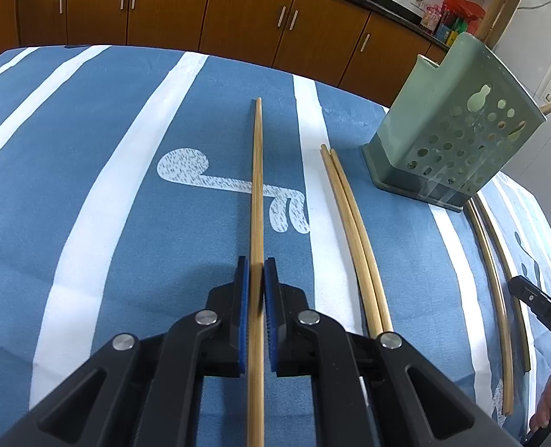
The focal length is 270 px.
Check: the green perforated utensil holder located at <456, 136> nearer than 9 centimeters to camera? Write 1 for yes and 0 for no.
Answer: 0
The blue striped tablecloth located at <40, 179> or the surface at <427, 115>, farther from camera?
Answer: The surface at <427, 115>.
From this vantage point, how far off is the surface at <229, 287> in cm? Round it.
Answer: 10 centimeters.
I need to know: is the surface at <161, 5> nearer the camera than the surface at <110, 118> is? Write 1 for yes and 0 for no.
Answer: 0
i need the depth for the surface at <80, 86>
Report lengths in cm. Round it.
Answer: 17 centimeters.
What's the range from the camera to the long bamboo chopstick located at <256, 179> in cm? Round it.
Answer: 16 centimeters.
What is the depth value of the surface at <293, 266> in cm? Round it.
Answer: 14 centimeters.
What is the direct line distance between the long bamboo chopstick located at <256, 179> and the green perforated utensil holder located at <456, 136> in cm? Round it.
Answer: 16 centimeters.
